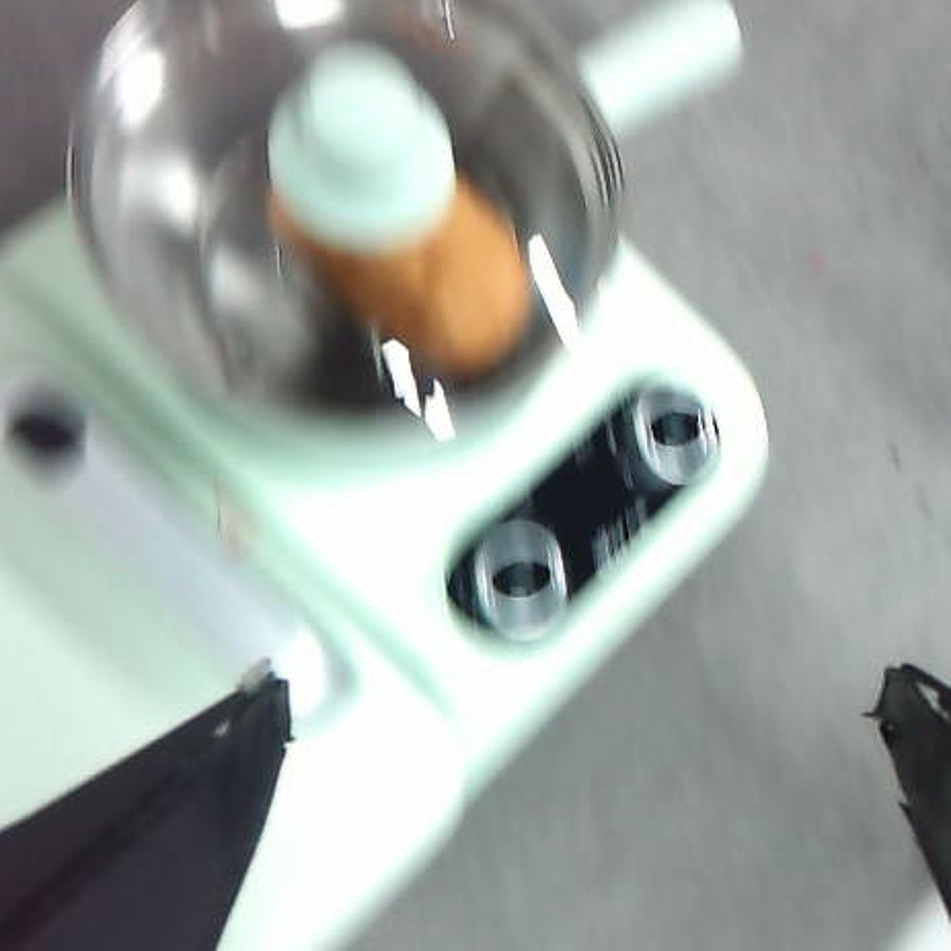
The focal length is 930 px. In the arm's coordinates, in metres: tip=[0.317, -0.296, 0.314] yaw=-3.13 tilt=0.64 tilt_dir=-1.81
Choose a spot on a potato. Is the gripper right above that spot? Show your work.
Potato: at (432, 288)
Spot straight below the gripper: (481, 718)
Offset right in the picture ~ -0.024 m
Offset up in the picture ~ 0.124 m
Picture right, in the arm's axes = (cos(yaw), sin(yaw)) = (cos(-3.13), sin(-3.13)) = (-1.000, -0.012)
Picture up, in the arm's axes = (-sin(yaw), cos(yaw)) = (0.012, -1.000)
Move = offset right * picture right + offset up * picture up = -0.024 * (-1.000, -0.012) + 0.124 * (0.012, -1.000) = (0.025, -0.124) m
Target = tip + move = (0.317, -0.296) + (0.025, -0.124) = (0.342, -0.420) m
Distance to move = sqrt(0.025**2 + (-0.124)**2) = 0.126 m
Lined up (within 0.02 m)? 0.126 >= 0.02, so no
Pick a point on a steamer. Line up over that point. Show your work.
Steamer: at (594, 251)
Spot straight below the gripper: (481, 718)
Offset right in the picture ~ 0.026 m
Offset up in the picture ~ 0.139 m
Picture right, in the arm's axes = (cos(yaw), sin(yaw)) = (cos(-3.13), sin(-3.13)) = (-1.000, -0.012)
Picture up, in the arm's axes = (-sin(yaw), cos(yaw)) = (0.012, -1.000)
Move = offset right * picture right + offset up * picture up = 0.026 * (-1.000, -0.012) + 0.139 * (0.012, -1.000) = (-0.024, -0.139) m
Target = tip + move = (0.317, -0.296) + (-0.024, -0.139) = (0.293, -0.435) m
Distance to move = sqrt((-0.024)**2 + (-0.139)**2) = 0.141 m
Already lined up (within 0.02 m)? 0.141 >= 0.02, so no
